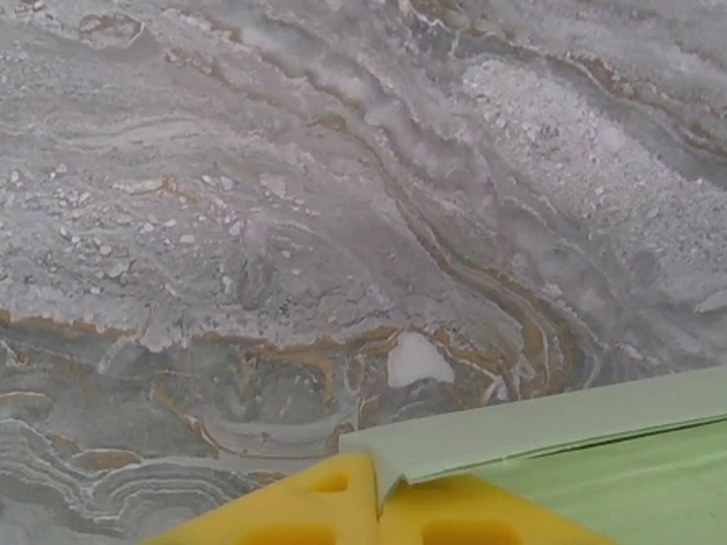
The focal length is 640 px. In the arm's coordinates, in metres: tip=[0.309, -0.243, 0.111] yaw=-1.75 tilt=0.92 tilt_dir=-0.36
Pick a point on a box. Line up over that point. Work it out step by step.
Box: pixel (685, 509)
Spot straight below the gripper: (298, 523)
Gap right in the picture ≈ 0.057 m
Gap up in the picture ≈ -0.002 m
Picture right, in the arm's axes = (cos(yaw), sin(yaw)) = (cos(-1.75), sin(-1.75)) = (-0.178, -0.984)
Picture up, in the arm's axes = (-sin(yaw), cos(yaw)) = (0.984, -0.178)
Move = gap right × picture right + gap up × picture up = 0.057 × (-0.178, -0.984) + (-0.002) × (0.984, -0.178) = (-0.012, -0.056) m
Goal = tip + move = (0.309, -0.243) + (-0.012, -0.056) = (0.297, -0.299) m
Length of the move = √((-0.012)² + (-0.056)²) = 0.057 m
Lined up before moving (within 0.02 m)? 0.057 ≥ 0.02, so no
